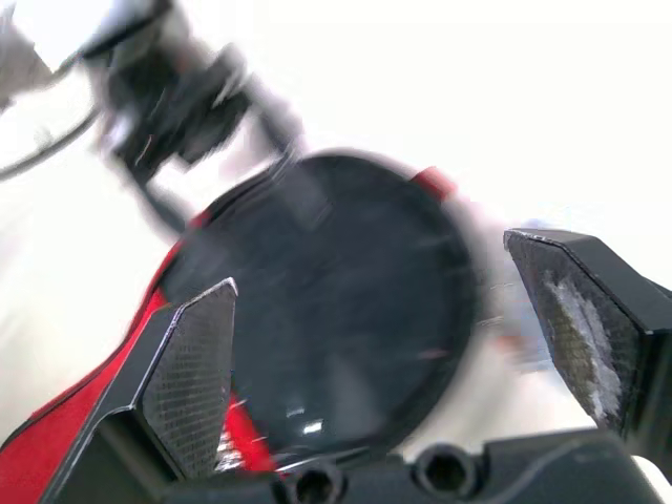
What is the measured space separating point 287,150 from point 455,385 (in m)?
0.174

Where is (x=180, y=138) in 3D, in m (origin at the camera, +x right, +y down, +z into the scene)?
(-0.080, -0.061, 0.220)

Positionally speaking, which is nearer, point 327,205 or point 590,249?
point 590,249

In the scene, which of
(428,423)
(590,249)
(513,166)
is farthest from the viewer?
(513,166)

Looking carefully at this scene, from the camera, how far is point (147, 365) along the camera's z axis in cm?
6.5

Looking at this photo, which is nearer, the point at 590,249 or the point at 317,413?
the point at 590,249

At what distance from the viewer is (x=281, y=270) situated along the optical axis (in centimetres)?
23.5

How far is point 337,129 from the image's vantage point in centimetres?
28.4

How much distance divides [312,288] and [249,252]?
0.146 feet

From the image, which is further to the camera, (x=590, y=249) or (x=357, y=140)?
(x=357, y=140)

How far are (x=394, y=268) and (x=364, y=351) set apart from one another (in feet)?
0.156

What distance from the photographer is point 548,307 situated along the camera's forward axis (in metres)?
0.084

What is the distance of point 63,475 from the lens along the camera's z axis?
5.4 centimetres

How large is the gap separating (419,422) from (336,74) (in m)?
0.253

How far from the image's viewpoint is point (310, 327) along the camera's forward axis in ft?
0.716

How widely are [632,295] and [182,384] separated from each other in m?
0.074

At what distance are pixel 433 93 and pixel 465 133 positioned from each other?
1.77 inches

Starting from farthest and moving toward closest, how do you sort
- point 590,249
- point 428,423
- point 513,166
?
point 513,166, point 428,423, point 590,249

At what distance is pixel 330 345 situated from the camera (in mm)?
212

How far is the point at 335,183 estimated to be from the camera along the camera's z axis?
0.831 ft

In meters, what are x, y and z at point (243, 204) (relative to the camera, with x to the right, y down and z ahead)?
(-0.053, -0.029, 0.252)

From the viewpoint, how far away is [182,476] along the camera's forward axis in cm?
6.7

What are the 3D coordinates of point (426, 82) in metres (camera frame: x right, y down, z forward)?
(0.072, -0.128, 0.310)
